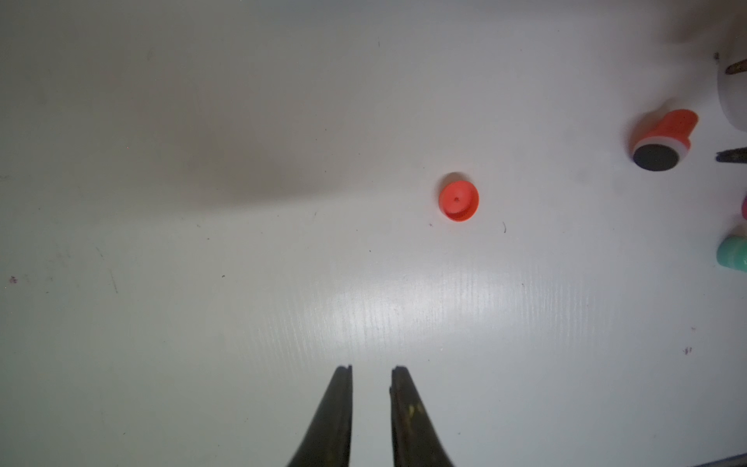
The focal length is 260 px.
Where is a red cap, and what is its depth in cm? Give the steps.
Position in the image: (460, 197)
Edges: (445, 214), (474, 186)
Size in pixels = sqrt((474 - 445)^2 + (214 - 186)^2) = 40 px
Actual size: about 2.7 cm
Depth = focal length * actual size / size in pixels = 260 * 2.7 / 40 = 17.6 cm
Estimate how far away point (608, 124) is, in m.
0.185
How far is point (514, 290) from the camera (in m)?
0.204
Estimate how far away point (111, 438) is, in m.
0.195
